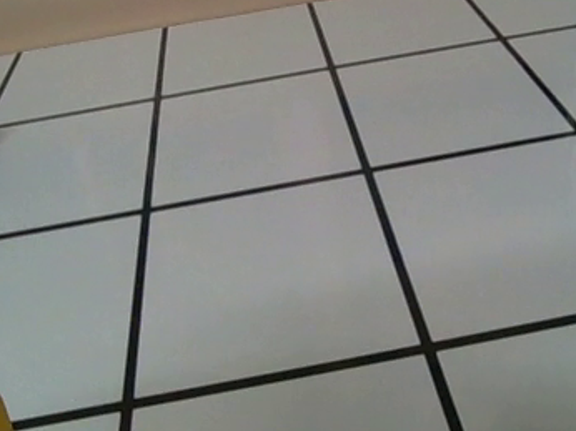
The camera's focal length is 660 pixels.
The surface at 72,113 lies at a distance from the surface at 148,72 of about 5.4 centimetres.
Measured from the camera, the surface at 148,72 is 39.8 centimetres away.
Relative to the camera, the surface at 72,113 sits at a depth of 37.3 centimetres.
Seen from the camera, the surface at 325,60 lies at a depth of 38.0 centimetres.
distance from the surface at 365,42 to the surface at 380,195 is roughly 14.5 centimetres
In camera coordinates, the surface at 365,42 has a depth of 39.1 centimetres.
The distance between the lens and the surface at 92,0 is 46.7 centimetres.
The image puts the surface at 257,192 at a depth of 29.5 centimetres.
